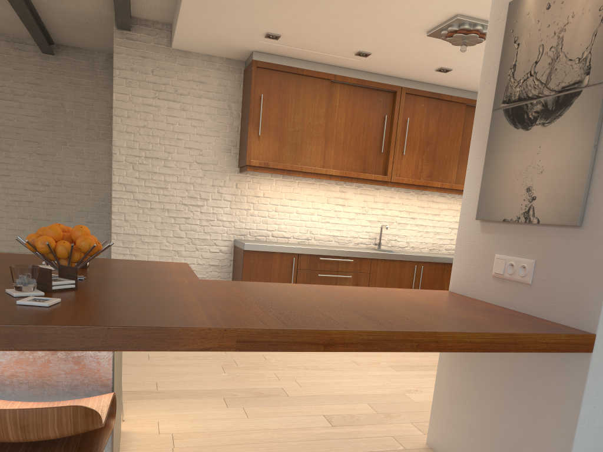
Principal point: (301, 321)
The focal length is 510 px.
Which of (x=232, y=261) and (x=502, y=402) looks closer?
(x=502, y=402)

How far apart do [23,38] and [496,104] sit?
6.14 meters

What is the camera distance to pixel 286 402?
351cm

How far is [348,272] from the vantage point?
577 centimetres

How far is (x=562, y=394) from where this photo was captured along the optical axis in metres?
2.08

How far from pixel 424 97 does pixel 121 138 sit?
3336 millimetres

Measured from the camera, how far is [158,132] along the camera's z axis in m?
5.43

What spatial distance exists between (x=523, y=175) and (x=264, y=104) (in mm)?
3644

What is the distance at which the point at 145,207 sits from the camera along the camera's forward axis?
555cm

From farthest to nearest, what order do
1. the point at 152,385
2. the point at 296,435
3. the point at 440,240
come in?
1. the point at 440,240
2. the point at 152,385
3. the point at 296,435

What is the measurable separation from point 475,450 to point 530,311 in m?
0.79

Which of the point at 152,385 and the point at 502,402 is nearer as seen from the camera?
the point at 502,402

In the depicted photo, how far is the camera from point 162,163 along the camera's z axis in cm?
550

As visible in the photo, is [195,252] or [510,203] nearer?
[510,203]

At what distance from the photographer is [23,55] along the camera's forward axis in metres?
6.22

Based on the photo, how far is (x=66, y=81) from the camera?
6408mm

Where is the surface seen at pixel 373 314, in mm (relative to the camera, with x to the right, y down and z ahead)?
(270, -27, 1934)

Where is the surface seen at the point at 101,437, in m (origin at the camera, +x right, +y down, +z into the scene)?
(-0.57, 0.33, 1.47)

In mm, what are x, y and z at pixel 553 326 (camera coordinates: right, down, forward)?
(994, 19, 2027)

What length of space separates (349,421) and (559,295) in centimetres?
157

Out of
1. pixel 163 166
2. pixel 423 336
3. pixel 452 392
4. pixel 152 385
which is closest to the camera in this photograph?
pixel 423 336

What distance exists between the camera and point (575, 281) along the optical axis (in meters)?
2.04

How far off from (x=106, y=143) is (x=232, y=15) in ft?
10.4
